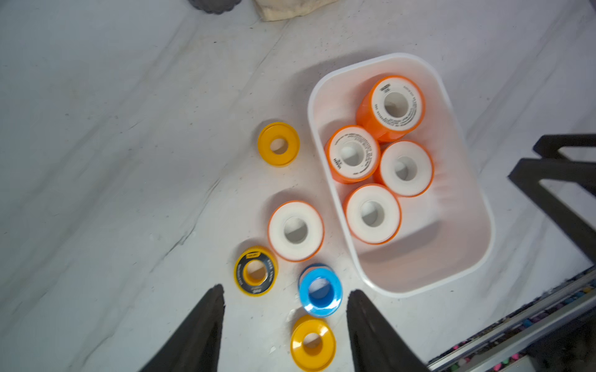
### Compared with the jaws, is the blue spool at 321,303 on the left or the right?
right

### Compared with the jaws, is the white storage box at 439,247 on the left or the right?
right

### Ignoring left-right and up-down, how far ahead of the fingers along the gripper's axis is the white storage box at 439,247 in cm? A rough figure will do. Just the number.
15

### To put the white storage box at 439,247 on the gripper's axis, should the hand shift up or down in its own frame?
down

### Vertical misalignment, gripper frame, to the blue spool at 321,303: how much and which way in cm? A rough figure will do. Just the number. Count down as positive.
+16

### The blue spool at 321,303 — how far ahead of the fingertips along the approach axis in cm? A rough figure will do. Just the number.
11

